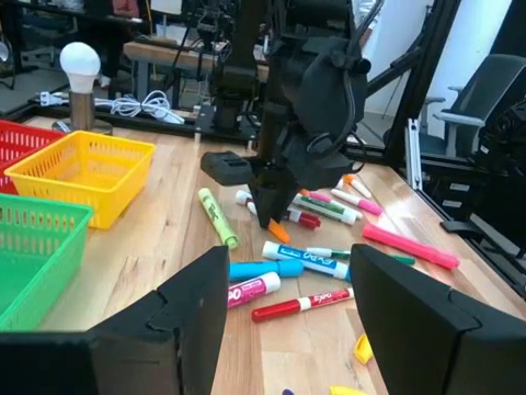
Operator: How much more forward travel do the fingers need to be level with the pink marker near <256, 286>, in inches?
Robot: About 7.4 in along the axis.
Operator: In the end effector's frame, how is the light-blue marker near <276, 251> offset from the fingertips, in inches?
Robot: The gripper should go 0.2 in right, 5.1 in down and 9.9 in forward.
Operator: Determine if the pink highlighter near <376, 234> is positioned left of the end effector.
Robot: no
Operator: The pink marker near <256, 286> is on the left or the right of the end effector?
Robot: Left.
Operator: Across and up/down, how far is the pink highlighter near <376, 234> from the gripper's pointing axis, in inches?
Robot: The sideways and vertical offset from the gripper's axis to the pink highlighter near <376, 234> is 5.6 in right and 5.7 in down.
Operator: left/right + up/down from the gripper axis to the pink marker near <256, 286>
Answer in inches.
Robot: In the tool frame, pointing the fingers straight at the pink marker near <256, 286> calls for a shift of 0.6 in left and 5.2 in down.
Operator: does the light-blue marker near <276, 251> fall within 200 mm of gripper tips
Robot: no
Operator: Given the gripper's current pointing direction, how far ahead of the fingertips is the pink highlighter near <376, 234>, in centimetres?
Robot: It's 33.0 cm.
